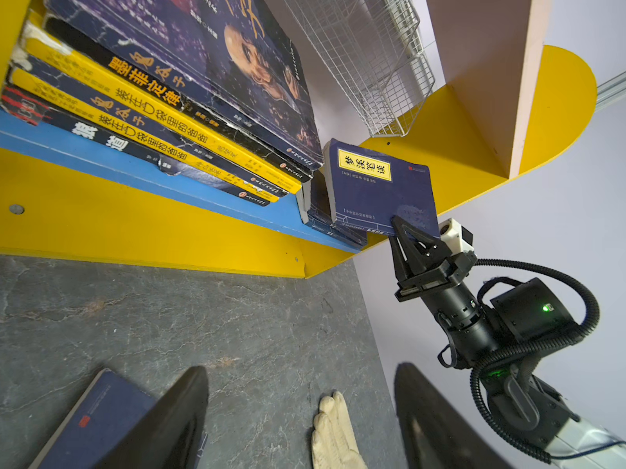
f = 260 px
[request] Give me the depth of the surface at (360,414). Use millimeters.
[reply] 552 mm
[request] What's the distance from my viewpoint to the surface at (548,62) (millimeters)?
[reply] 413 mm
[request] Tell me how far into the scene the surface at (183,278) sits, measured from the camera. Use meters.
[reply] 0.341 m
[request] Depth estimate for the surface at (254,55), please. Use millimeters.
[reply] 216 mm
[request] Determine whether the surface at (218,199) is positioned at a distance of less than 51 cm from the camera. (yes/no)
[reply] yes
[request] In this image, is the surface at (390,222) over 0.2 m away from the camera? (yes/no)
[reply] yes
